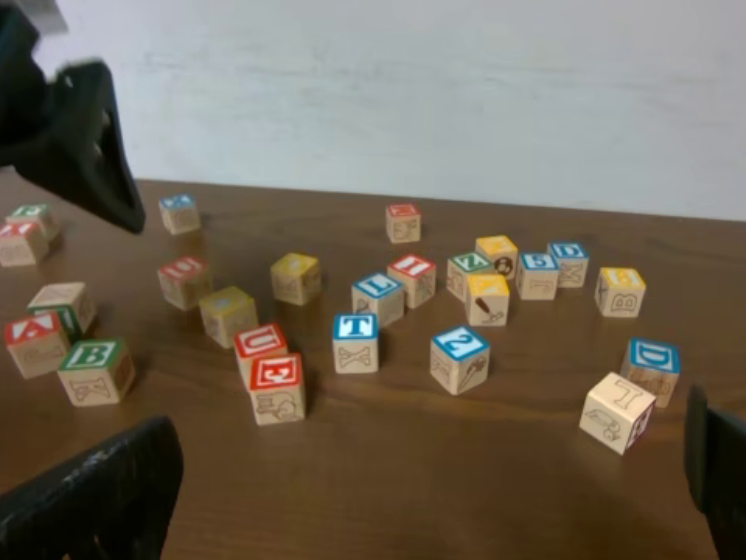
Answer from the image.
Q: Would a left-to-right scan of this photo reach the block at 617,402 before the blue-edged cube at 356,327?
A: no
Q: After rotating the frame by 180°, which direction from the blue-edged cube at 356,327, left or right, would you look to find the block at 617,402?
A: left
